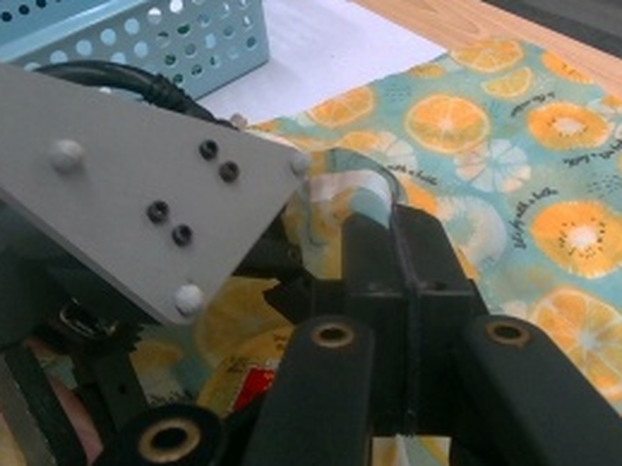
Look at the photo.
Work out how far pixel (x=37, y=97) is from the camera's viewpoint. About 4.2 in.
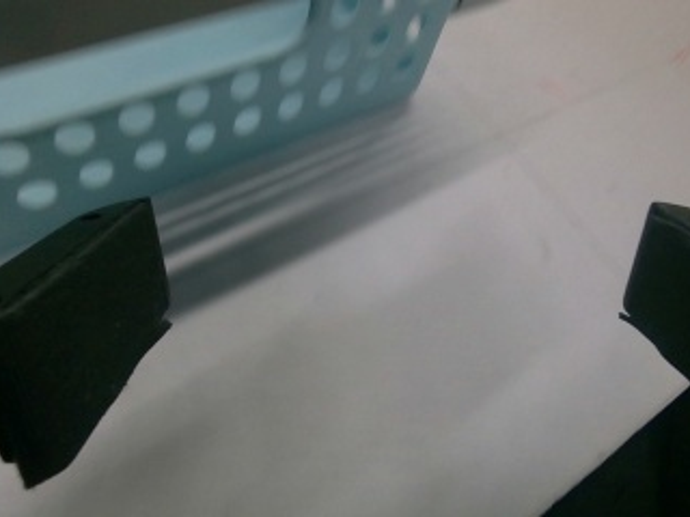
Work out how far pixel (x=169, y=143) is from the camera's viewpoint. About 5.3 in.
